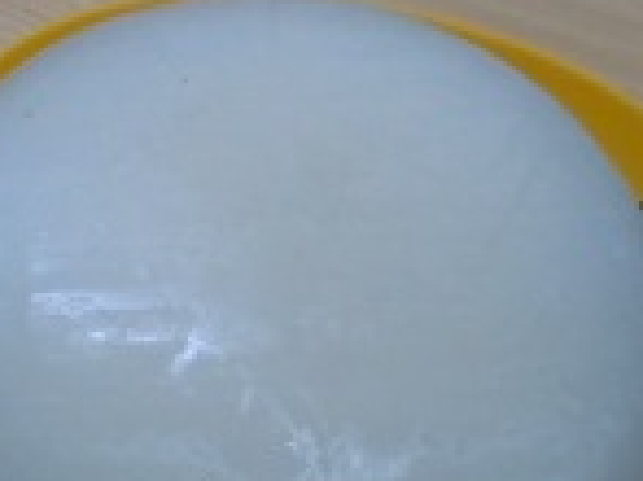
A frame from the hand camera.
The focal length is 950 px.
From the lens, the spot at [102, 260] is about 70 mm away.
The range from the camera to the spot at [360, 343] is 70 mm.
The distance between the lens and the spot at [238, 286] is 70 mm.
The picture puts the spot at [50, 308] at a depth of 69 mm.
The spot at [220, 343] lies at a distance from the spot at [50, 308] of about 13 mm.
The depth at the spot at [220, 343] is 68 mm.
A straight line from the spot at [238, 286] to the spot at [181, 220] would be 7 mm long.
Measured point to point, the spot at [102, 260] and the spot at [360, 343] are 20 mm apart.
